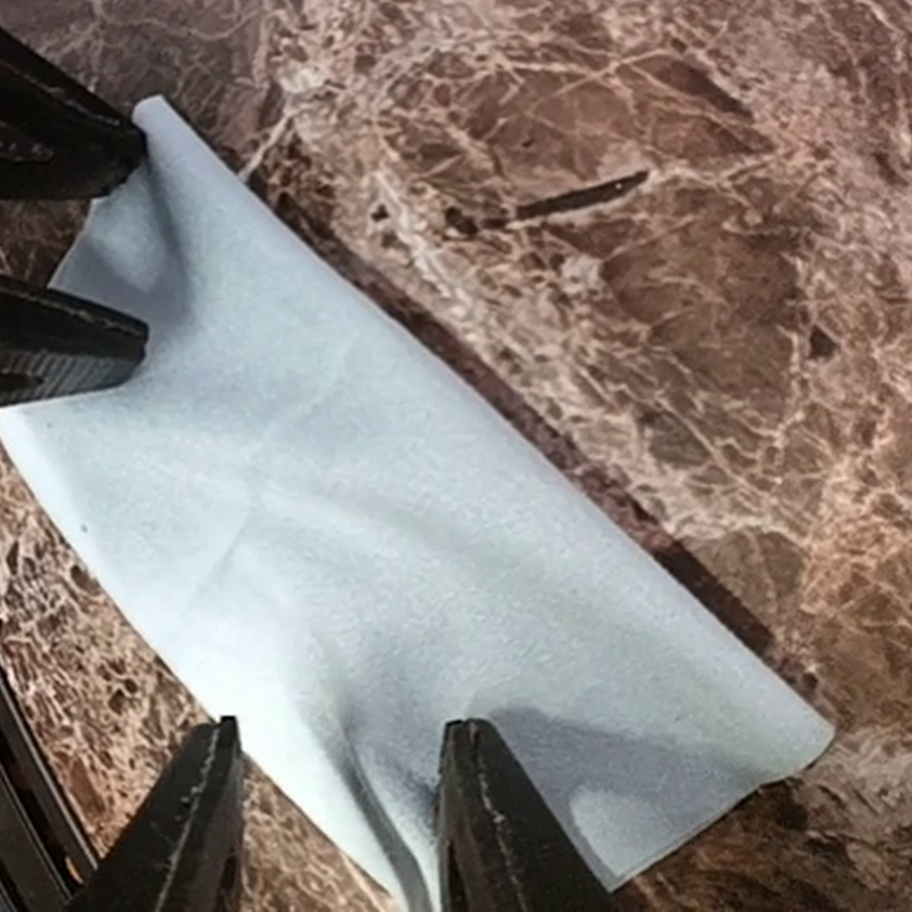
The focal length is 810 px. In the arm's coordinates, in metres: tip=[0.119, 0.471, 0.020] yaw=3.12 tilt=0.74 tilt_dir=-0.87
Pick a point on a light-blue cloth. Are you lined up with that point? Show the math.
Light-blue cloth: pixel (348, 556)
Going straight down, the gripper lands at: (381, 732)
Offset right in the picture: about -0.005 m
Offset up in the picture: about 0.025 m
Picture right, in the arm's axes = (cos(yaw), sin(yaw)) = (cos(3.12), sin(3.12)) = (-1.000, 0.022)
Picture up, in the arm's axes = (-sin(yaw), cos(yaw)) = (-0.022, -1.000)
Move = offset right * picture right + offset up * picture up = -0.005 * (-1.000, 0.022) + 0.025 * (-0.022, -1.000) = (0.004, -0.025) m
Target = tip + move = (0.119, 0.471) + (0.004, -0.025) = (0.123, 0.446) m
Length of the move = sqrt(0.004^2 + (-0.025)^2) = 0.025 m
Lined up (within 0.02 m)? 0.025 >= 0.02, so no
